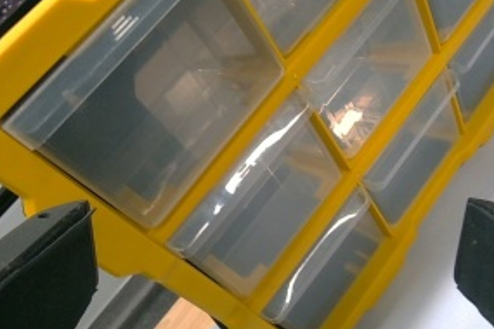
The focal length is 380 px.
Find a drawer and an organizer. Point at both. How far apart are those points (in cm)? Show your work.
Drawer: at (132, 116), depth ≈ 16.9 cm
Organizer: at (259, 116), depth ≈ 20.8 cm
Difference across the image ≈ 6.0 cm
Depth difference = 20.8 − 16.9 = 3.9 cm
Distance = √(difference across the image² + depth difference²) = √(6.0² + 3.9²) = 7.2 cm
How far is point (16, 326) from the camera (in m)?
0.062
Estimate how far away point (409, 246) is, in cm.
32.9
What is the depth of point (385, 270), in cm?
31.5
